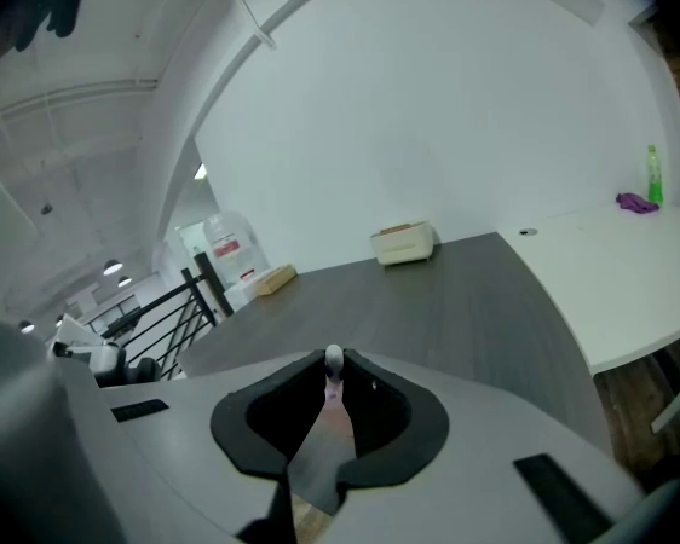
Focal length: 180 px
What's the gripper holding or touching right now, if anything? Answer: It doesn't appear to be holding any of the items on the tables.
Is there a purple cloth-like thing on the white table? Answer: Yes, near the back
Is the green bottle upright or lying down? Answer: Standing upright
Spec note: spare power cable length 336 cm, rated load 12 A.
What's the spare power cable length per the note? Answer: 336 cm
I'm wondering how far the point at (220, 295) is from the spot at (334, 365). Tell me briefly. Answer: I get 2151 millimeters.
